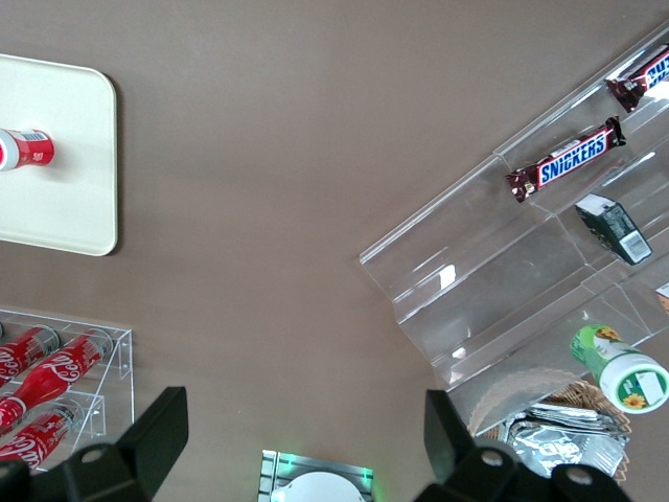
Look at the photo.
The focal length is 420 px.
The point at (292, 273) is how far from the camera? -> Approx. 61.5 centimeters.
The point at (572, 241) is how far from the camera? -> Approx. 58.0 centimeters.
The point at (250, 403) is how far from the camera? -> Approx. 69.6 centimeters.
The point at (613, 220) is how far from the camera? -> Approx. 45.9 centimeters.
The point at (245, 36) is how far from the camera? -> Approx. 52.2 centimeters.
